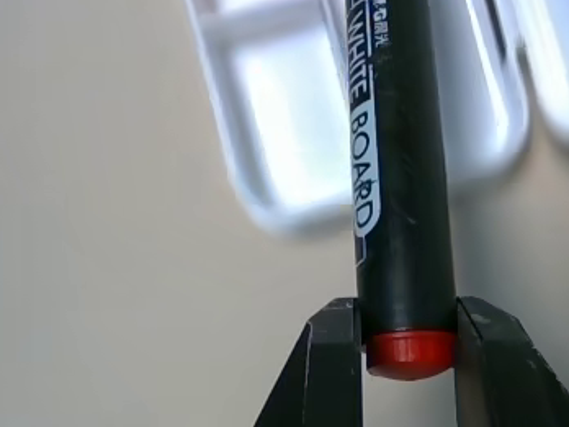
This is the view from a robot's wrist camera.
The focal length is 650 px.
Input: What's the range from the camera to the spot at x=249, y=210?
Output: 19.9 centimeters, roughly.
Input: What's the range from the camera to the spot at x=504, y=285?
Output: 18.5 centimeters, roughly.
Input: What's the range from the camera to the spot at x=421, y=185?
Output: 12.1 centimeters, roughly.
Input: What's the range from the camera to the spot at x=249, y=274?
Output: 19.7 centimeters, roughly.
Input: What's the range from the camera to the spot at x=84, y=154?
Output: 20.9 centimeters, roughly.
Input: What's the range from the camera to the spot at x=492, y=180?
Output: 18.8 centimeters, roughly.
